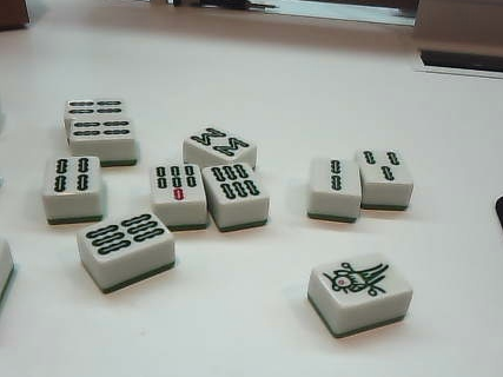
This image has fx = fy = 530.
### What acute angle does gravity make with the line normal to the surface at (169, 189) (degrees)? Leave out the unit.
0

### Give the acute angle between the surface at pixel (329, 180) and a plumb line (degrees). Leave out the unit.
89

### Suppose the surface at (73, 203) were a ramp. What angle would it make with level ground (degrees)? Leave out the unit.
87

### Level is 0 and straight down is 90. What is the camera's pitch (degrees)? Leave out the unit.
34

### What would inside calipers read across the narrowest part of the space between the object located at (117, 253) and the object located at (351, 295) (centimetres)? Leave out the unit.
7.5

